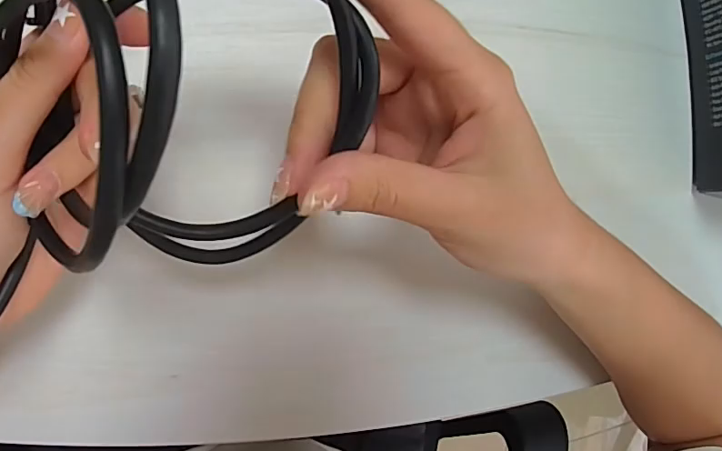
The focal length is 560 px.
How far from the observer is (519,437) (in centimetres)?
47.7

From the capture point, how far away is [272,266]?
0.239 metres

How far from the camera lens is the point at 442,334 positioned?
0.881 feet

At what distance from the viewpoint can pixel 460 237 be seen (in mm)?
177

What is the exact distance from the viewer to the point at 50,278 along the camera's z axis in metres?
0.173

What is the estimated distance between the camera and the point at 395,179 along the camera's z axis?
0.161 m

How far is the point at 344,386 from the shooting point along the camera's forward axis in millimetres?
257

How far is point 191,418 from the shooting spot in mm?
237
